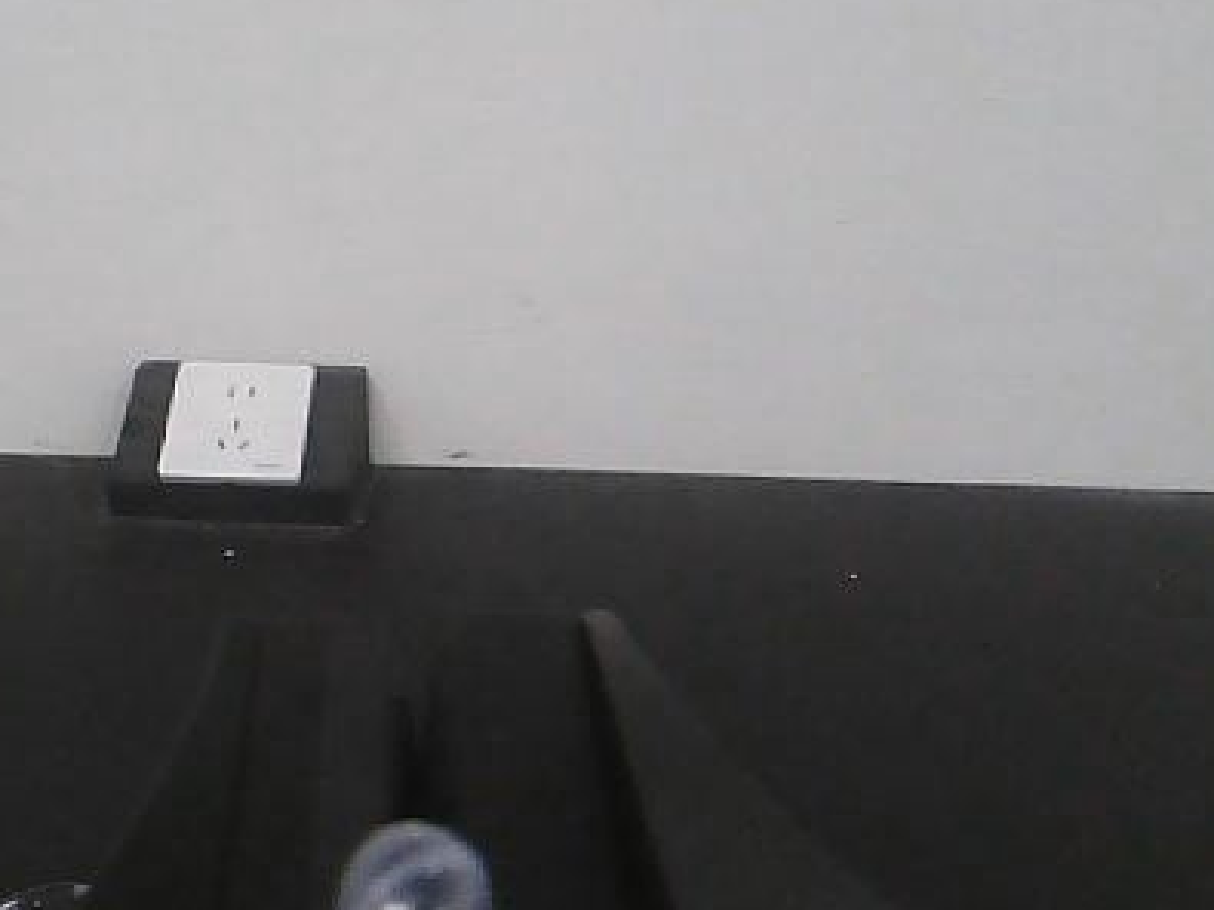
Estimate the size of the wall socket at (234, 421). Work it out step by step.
Physical size ≈ 8.4 cm
Edges: (166, 419), (307, 424)
Size in pixels = √((307 - 166)² + (424 - 419)²) = 141 px
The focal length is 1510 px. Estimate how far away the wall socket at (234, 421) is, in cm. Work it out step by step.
Distance = focal length × physical size / size in pixels = 1510 × 8.4 / 141 = 90.0 cm
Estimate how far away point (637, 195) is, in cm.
87.8
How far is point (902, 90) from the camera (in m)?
0.85
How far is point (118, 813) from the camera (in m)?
0.62
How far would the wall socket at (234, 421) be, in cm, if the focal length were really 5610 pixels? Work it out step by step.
Distance = focal length × physical size / size in pixels = 5610 × 8.4 / 141 = 334.2 cm
